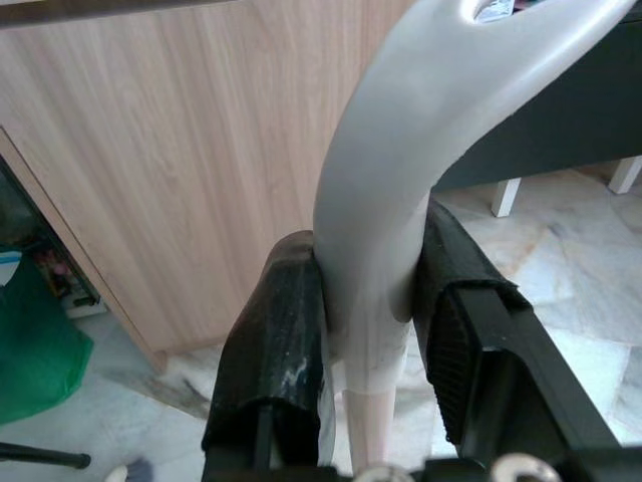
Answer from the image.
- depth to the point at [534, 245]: 1.068 meters
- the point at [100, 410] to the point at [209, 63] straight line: 0.723 meters
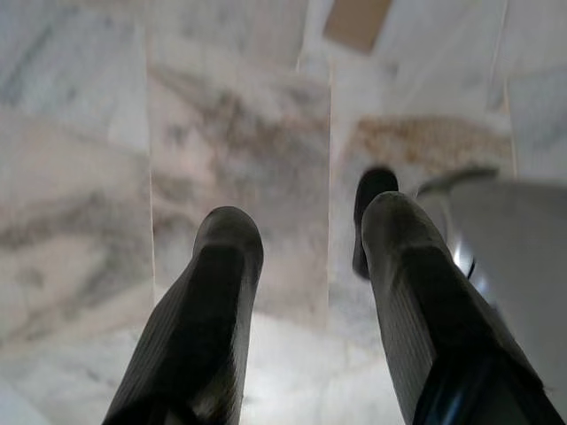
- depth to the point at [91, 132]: 0.628 meters
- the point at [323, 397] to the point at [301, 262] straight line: 0.253 meters
